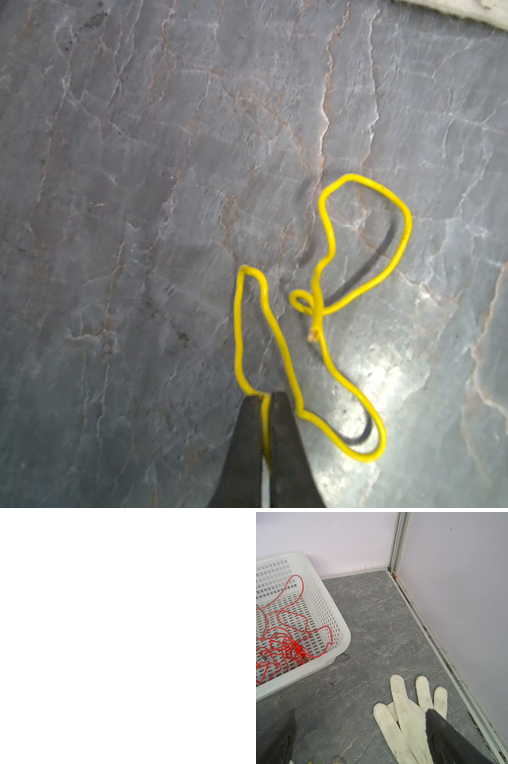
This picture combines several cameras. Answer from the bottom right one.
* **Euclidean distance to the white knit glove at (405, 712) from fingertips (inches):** 9.1
